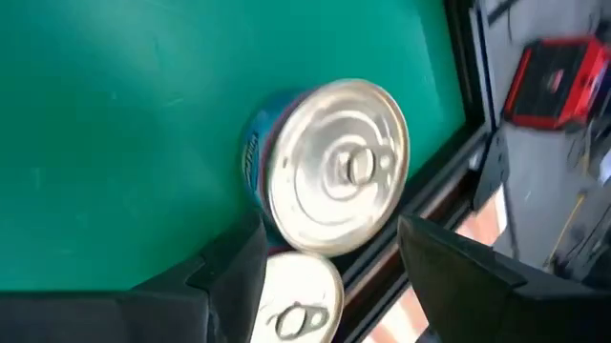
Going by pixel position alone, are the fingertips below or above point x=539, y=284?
Above.

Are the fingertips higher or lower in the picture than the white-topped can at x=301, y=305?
Higher.

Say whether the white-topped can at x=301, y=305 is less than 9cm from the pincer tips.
Yes.

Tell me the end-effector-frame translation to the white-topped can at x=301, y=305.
1.4cm to the left, then 6.4cm down, then 2.7cm forward.

